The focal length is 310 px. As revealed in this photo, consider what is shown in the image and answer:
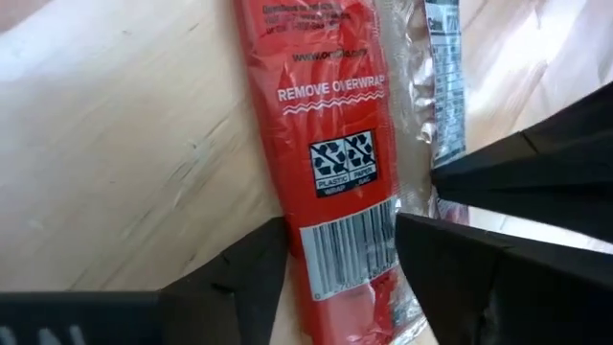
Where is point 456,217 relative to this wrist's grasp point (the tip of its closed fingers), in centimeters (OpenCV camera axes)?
(5.9, 0.1, 3.5)

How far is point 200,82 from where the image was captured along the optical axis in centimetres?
8.2

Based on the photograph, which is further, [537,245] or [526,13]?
[526,13]

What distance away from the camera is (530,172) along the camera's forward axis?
0.316 ft

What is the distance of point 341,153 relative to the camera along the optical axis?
0.091m

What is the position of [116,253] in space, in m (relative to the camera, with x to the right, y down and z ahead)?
(-0.046, 0.019, 0.074)

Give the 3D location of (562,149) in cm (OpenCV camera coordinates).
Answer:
(7.8, -0.8, 9.4)

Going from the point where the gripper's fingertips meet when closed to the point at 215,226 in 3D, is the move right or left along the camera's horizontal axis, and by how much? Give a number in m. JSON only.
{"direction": "left", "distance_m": 0.037}

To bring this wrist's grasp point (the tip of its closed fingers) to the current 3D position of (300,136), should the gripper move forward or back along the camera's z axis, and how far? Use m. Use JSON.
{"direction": "back", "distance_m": 0.024}

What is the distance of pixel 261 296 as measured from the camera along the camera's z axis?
7.8 centimetres

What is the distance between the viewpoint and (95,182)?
2.77 inches

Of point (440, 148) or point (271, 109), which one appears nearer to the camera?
point (271, 109)

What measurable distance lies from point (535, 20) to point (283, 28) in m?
0.207

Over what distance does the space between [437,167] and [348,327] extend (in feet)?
0.240

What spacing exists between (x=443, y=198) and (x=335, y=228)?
0.058 metres

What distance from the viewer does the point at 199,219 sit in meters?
0.086

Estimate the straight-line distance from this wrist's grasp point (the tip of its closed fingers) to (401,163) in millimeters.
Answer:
37

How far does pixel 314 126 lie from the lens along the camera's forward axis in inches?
3.40

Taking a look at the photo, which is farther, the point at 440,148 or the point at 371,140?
the point at 440,148

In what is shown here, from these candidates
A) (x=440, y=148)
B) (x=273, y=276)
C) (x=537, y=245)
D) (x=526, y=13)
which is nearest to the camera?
(x=537, y=245)

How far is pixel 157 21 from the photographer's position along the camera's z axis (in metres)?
0.075

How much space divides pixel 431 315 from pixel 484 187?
0.048m

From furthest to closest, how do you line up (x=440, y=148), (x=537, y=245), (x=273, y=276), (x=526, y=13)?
(x=526, y=13), (x=440, y=148), (x=273, y=276), (x=537, y=245)

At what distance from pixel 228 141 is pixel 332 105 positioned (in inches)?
1.24

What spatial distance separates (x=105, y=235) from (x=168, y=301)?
4.3cm

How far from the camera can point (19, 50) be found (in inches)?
2.41

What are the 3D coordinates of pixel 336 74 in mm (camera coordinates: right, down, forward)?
(8, -29, 88)
